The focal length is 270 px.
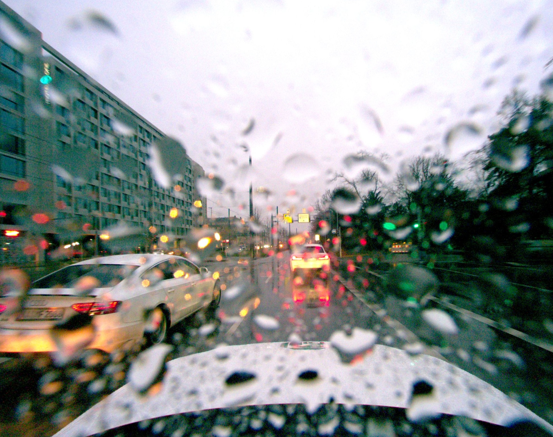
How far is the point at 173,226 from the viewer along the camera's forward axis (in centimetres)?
8056

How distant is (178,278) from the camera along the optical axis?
484cm

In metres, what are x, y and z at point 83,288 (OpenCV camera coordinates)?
(-2.13, 0.78, 3.14)

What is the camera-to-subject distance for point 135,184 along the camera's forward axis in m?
65.0

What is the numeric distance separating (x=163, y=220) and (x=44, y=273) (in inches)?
3028

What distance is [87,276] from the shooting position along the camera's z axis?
3.19m

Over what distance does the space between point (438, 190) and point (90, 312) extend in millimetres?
59995

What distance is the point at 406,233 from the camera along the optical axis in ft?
109

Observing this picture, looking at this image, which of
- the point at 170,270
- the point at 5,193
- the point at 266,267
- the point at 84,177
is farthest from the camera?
the point at 84,177

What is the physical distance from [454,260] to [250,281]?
17.5 metres

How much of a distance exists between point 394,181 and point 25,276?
5821 centimetres

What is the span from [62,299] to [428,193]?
52.7 meters

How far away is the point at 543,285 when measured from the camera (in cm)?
743

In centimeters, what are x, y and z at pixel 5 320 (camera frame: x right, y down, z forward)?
(-265, 100, 283)

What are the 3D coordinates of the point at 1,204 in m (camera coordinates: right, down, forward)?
(-36.45, -1.67, 39.53)

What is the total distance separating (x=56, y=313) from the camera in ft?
9.44

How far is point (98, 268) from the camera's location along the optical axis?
12.7 ft

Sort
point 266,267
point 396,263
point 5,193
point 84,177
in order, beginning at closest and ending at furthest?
point 266,267
point 396,263
point 5,193
point 84,177

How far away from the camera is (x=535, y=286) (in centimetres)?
727

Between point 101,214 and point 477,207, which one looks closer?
point 477,207

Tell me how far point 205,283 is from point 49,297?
10.4ft

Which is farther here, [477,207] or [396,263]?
[396,263]

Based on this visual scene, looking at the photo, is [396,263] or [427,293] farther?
[396,263]
